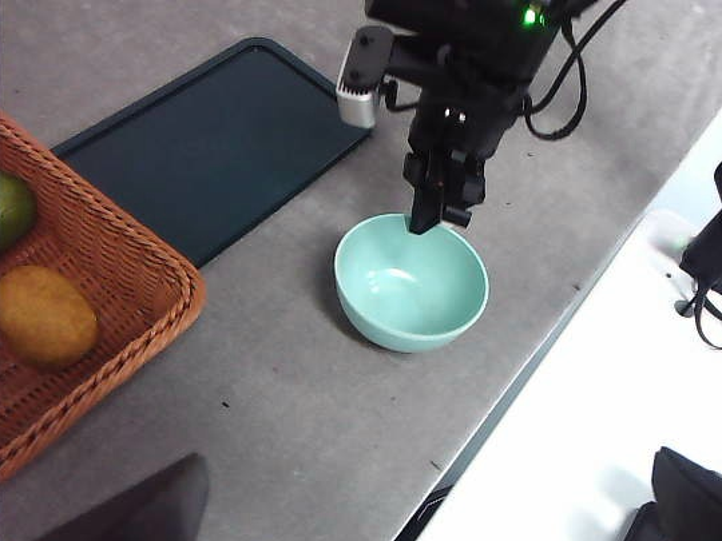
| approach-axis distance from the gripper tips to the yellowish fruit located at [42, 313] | 25.8 centimeters |
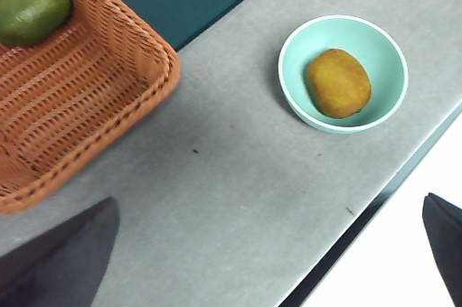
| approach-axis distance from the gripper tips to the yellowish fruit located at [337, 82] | 26.7 centimeters |
